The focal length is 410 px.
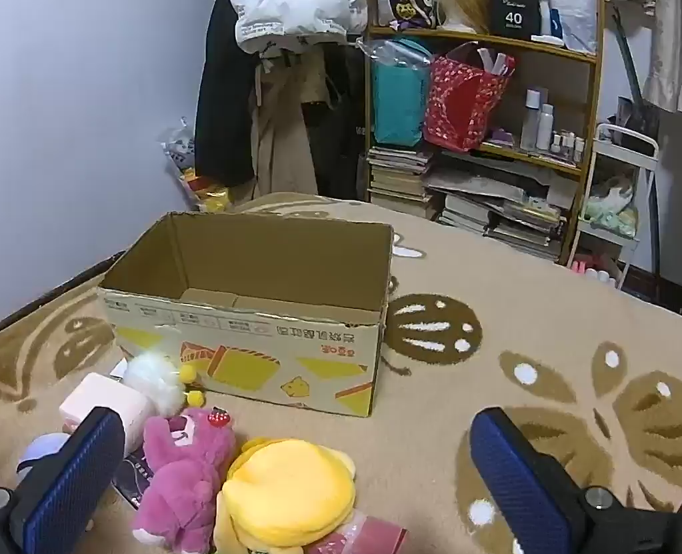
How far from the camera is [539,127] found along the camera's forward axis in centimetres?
106.5

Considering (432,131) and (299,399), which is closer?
(299,399)

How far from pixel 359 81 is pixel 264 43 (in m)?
0.461

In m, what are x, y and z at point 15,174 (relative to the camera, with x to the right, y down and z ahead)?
(-0.919, -0.309, 0.876)

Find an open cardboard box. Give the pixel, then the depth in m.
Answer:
(251, 330), 0.298 m

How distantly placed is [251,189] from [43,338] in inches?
38.68

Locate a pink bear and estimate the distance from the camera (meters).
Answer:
[183,480], 0.226 meters

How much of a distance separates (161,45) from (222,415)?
1320 mm

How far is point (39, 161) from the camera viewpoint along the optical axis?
0.928 m

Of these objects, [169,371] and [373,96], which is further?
[373,96]

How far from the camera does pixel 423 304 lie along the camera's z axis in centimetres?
47.0

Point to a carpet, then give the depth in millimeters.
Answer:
[598,383], 363 millimeters

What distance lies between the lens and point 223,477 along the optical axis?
0.255 meters

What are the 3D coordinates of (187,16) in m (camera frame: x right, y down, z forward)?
(-0.507, -0.917, 1.148)

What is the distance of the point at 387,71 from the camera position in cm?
105.5

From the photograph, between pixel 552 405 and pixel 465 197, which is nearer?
pixel 552 405

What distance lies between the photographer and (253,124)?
3.937 feet

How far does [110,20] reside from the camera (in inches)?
37.10

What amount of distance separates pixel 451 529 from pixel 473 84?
1018mm

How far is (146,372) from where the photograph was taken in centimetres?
31.9
